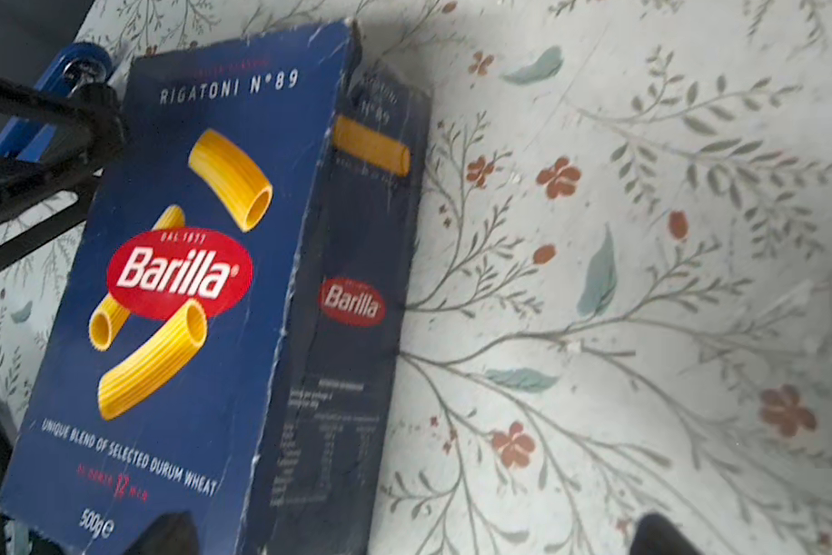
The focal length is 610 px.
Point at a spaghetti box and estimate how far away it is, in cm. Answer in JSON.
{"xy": [210, 392], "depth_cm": 21.1}
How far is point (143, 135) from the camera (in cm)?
28.8
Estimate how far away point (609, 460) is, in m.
0.203
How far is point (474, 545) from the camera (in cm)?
21.8
